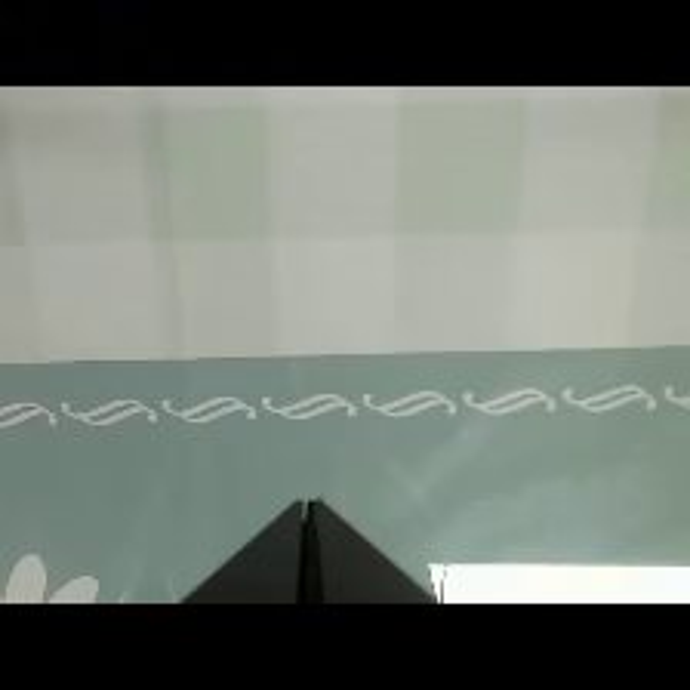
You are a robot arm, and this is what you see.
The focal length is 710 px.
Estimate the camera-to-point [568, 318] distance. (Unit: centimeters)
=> 25.3 centimetres
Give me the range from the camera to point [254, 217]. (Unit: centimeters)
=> 24.0 centimetres
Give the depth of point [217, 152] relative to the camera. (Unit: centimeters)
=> 23.3 centimetres
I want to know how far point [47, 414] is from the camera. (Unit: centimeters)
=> 26.3 centimetres
